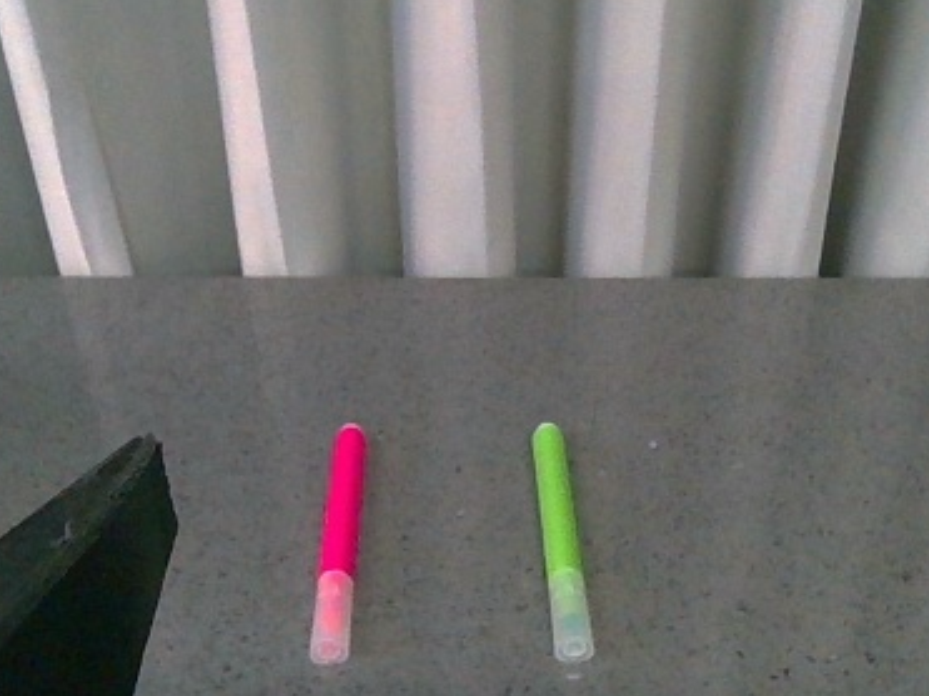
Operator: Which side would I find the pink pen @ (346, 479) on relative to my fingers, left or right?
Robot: left
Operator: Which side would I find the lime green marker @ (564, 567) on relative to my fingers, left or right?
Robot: right
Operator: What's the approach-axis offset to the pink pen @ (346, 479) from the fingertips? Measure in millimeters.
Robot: 281 mm
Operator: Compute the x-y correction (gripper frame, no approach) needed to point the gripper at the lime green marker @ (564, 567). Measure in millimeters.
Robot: 26 mm to the right; 265 mm down
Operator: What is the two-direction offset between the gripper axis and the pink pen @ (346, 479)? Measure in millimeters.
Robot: 75 mm to the left; 265 mm down
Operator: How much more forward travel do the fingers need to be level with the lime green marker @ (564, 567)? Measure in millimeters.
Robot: 228 mm
